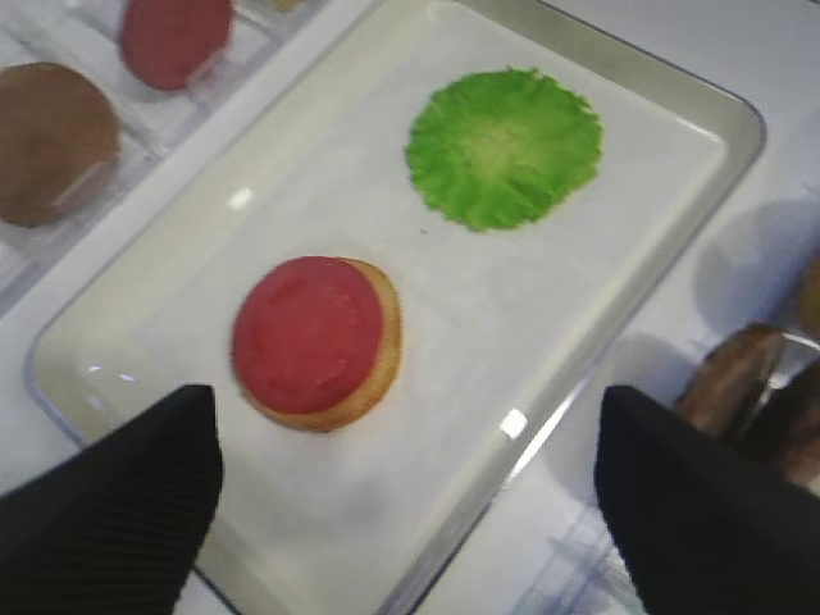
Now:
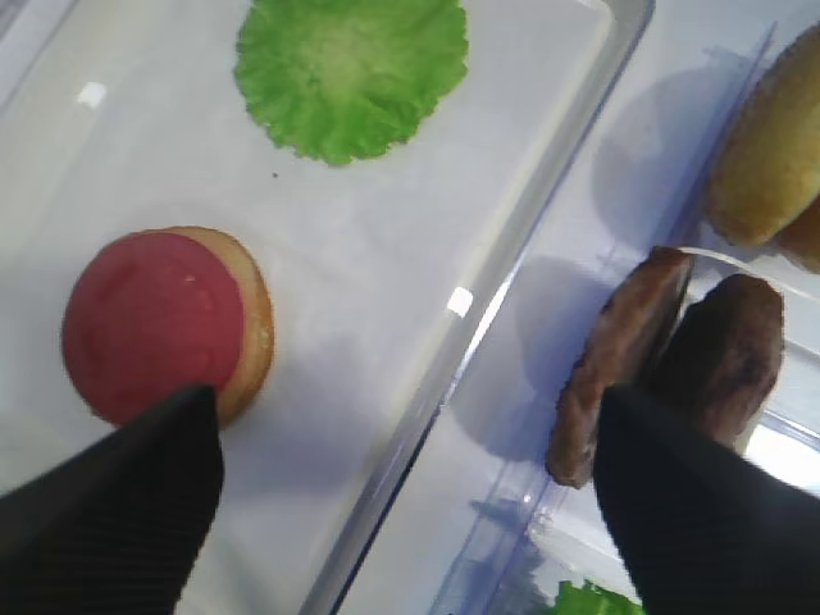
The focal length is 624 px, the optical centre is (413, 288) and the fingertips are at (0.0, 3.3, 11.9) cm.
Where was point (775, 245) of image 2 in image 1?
out of view
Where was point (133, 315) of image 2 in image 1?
[294, 320]
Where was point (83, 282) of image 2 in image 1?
[260, 288]
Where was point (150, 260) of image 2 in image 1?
[316, 279]
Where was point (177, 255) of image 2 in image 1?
[338, 279]
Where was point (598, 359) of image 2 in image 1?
[698, 394]
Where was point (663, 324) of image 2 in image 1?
[755, 387]
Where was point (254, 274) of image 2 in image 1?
[394, 304]
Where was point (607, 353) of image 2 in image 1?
[706, 391]
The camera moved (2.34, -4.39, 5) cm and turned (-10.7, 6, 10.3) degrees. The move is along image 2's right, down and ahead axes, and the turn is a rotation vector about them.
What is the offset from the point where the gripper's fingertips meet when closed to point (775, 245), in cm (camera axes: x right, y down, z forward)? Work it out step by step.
In image 1: out of view, so can't triangulate
Depth ≈ 24.9 cm
Right of the camera = (x − centre x) × depth / focal length = (775 − 413) × 24.9 / 624 = 14.4 cm
Down from the camera = (y − centre y) × depth / focal length = (245 − 288) × 24.9 / 624 = -1.7 cm
Offset = (right, down, depth) − fingertips = (14.4, -1.7, 24.9) − (0.0, 3.3, 11.9) = (14.4, -5.0, 13.0) cm
Would the fingertips close on that exact spot? no
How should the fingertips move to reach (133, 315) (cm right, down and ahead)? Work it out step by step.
In image 1: (294, 320)
Lens distortion: small
Without the rotation = (294, 320) rotated by (10.7, -6, -10.3) degrees = (221, 230)
Shift in x = 221 − 133 = 88 px
Pixels from centre = 221 − 413 = -192 px
Depth = (focal length × move right − pixels from centre × move ahead) / shift = (624 × 2.34 − (-192) × 5) / 88 = (1460.16 − (-960)) / 88 = 2420.16 / 88 = 27.5 cm
Right of the camera = (x − centre x) × depth / focal length = (133 − 413) × 27.5 / 624 = -12.3 cm
Down from the camera = (y − centre y) × depth / focal length = (315 − 288) × 27.5 / 624 = 1.2 cm
Offset = (right, down, depth) − fingertips = (-12.3, 1.2, 27.5) − (0.0, 3.3, 11.9) = (-12.3, -2.1, 15.6) cm
Would the fingertips close on that exact spot? no
